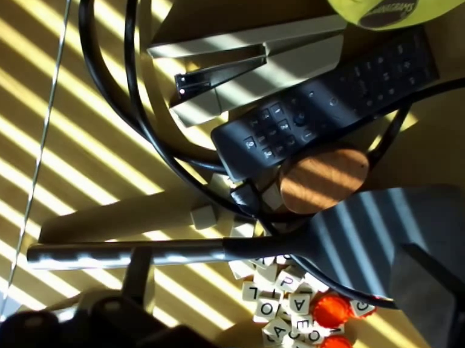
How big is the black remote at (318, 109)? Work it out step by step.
Actual size ~ 17.3 cm
Edge pixels: (220, 157), (431, 55)
Size in pixels = sqrt((431 - 220)**2 + (157 - 55)**2) = 234 px
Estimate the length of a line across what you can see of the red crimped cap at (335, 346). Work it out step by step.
Actual size ~ 3.1 cm
Edge pixels: (319, 347), (351, 346)
Size in pixels = sqrt((351 - 319)**2 + (347 - 346)**2) = 32 px
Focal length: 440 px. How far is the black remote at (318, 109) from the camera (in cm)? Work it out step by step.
Depth = focal length * actual size / size in pixels = 440 * 17.3 / 234 = 32.5 cm
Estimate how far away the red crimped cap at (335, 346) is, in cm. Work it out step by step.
Depth = focal length * actual size / size in pixels = 440 * 3.1 / 32 = 42.6 cm
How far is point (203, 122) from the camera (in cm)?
35.0
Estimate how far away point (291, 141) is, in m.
0.335
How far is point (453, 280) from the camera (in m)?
0.130
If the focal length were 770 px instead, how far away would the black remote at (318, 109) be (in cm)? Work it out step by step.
Depth = focal length * actual size / size in pixels = 770 * 17.3 / 234 = 56.9 cm
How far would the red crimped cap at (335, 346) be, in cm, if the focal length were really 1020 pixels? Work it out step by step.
Depth = focal length * actual size / size in pixels = 1020 * 3.1 / 32 = 98.8 cm
